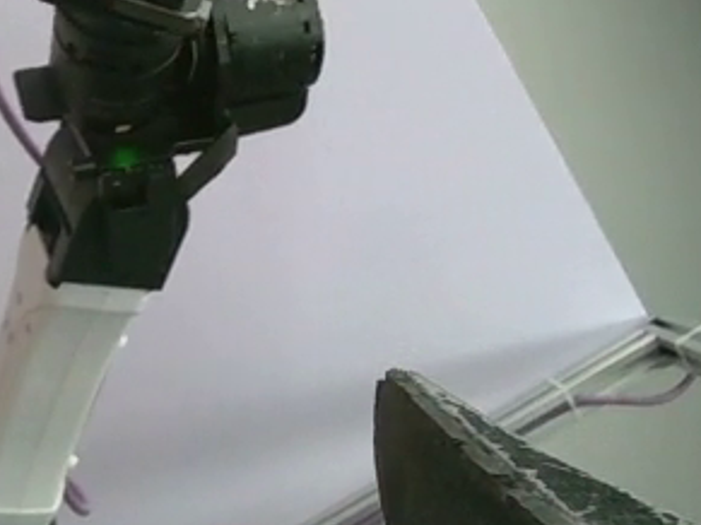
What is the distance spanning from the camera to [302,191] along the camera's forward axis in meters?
0.877

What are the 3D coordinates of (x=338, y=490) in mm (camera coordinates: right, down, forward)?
(-15, 194, 909)

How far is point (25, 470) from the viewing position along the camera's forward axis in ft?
1.790

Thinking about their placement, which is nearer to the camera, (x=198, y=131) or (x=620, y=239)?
(x=198, y=131)

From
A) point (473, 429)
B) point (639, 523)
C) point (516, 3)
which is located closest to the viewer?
point (639, 523)

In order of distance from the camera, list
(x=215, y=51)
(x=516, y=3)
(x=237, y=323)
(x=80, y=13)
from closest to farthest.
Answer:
(x=80, y=13) → (x=215, y=51) → (x=237, y=323) → (x=516, y=3)

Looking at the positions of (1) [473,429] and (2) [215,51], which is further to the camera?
(2) [215,51]

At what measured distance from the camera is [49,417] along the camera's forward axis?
1.750 ft

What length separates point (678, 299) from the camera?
7.997 ft

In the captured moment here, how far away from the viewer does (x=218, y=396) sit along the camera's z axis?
0.881 meters

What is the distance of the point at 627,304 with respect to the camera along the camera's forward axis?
940 millimetres

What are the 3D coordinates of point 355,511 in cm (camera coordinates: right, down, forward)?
(-0.1, 20.9, 89.9)

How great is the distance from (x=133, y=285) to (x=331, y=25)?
439mm

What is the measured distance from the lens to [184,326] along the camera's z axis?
869mm

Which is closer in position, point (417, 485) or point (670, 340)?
point (417, 485)

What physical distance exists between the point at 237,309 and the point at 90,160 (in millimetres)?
425

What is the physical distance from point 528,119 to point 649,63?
62.01 inches

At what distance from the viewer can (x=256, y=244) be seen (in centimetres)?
87.4

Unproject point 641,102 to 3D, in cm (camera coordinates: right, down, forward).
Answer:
(60.7, -34.8, 237.7)

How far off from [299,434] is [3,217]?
12.27 inches

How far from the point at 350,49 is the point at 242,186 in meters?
0.145

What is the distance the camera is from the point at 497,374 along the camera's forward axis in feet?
3.033

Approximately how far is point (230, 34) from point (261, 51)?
0.016 m
